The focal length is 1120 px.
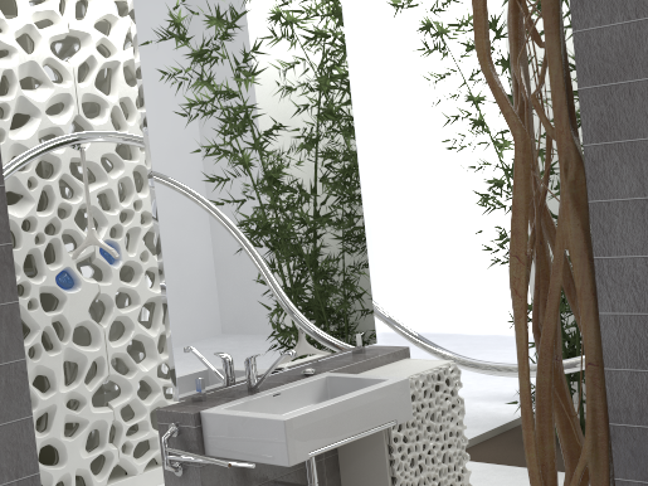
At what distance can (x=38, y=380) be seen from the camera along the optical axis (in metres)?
6.67

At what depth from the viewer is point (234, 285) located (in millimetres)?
4035

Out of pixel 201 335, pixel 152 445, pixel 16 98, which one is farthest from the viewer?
pixel 152 445

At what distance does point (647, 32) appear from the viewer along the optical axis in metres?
2.53

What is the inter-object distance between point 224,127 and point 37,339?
8.21ft

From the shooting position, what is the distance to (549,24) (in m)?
2.82

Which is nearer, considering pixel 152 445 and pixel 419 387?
pixel 419 387

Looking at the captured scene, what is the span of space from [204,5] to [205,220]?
2.53 feet

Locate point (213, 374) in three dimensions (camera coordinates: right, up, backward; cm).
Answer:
(-39, -47, -394)

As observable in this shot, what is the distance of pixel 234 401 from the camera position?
12.6 feet

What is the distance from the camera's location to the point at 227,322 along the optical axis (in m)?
4.00

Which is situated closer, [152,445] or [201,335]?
[201,335]

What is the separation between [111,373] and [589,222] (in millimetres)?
4103

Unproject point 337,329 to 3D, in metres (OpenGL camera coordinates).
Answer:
(0.05, -0.34, -4.46)

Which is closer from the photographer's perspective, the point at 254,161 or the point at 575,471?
the point at 575,471

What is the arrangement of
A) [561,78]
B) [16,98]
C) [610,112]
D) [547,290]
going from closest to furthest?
1. [610,112]
2. [561,78]
3. [547,290]
4. [16,98]

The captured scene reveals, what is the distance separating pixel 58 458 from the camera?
623 cm

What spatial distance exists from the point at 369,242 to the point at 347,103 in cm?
727

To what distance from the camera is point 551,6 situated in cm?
282

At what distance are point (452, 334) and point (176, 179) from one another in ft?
25.0

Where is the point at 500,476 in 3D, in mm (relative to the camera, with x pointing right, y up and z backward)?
(953, -1267, -6126)

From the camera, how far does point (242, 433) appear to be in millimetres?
3592

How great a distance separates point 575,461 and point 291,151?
174 centimetres
